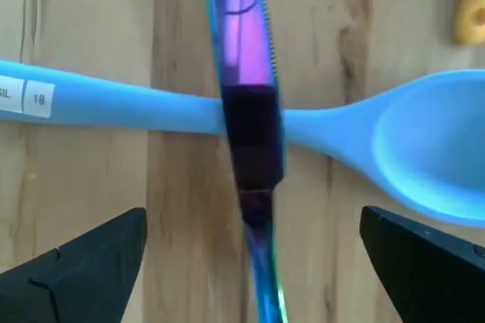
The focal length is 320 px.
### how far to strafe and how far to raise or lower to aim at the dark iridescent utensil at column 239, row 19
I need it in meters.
Approximately 0.007 m to the left and 0.064 m up.

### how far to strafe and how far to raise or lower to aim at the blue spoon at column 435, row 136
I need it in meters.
Approximately 0.066 m to the right and 0.025 m up.

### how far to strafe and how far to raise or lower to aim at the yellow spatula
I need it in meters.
Approximately 0.088 m to the right and 0.071 m up.

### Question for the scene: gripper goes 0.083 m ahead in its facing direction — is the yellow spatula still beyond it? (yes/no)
no

